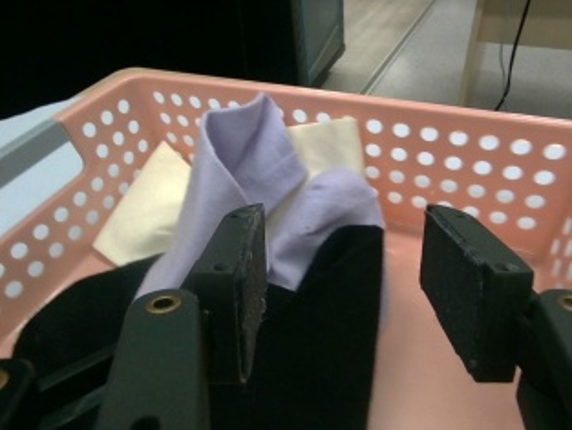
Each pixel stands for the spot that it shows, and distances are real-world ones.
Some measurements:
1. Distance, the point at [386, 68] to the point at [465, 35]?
The distance of the point at [386, 68] from the point at [465, 35] is about 56.0 centimeters.
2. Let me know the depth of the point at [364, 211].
The point at [364, 211] sits 20.5 centimeters from the camera.
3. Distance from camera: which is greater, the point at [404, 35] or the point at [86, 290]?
Comparing the point at [86, 290] and the point at [404, 35], the more distant object is the point at [404, 35].
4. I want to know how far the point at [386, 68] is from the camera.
The distance from the camera to the point at [386, 68] comes out to 190.3 centimeters.
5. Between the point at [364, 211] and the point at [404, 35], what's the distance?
The 3D distance between the point at [364, 211] and the point at [404, 35] comes to 229.0 centimeters.
